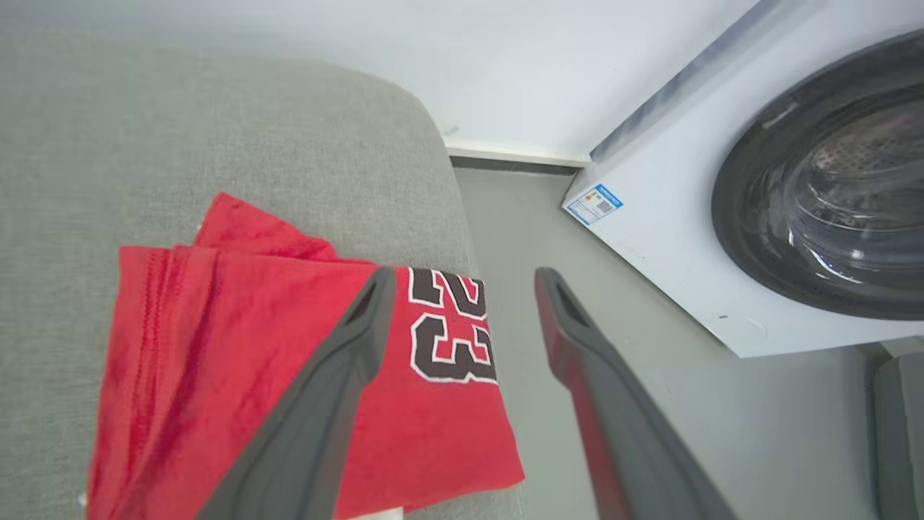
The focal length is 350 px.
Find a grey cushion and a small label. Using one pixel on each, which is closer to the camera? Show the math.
Grey cushion: pixel (146, 127), depth ≈ 21.7 cm
Small label: pixel (598, 203), depth ≈ 77.2 cm
Compare the depths: 21.7 < 77.2
Answer: grey cushion
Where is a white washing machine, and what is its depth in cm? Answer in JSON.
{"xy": [748, 190], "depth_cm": 55.7}
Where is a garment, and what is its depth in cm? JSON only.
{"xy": [232, 302], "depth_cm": 18.2}
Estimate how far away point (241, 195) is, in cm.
22.4
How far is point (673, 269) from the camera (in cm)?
80.4
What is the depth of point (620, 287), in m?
0.81
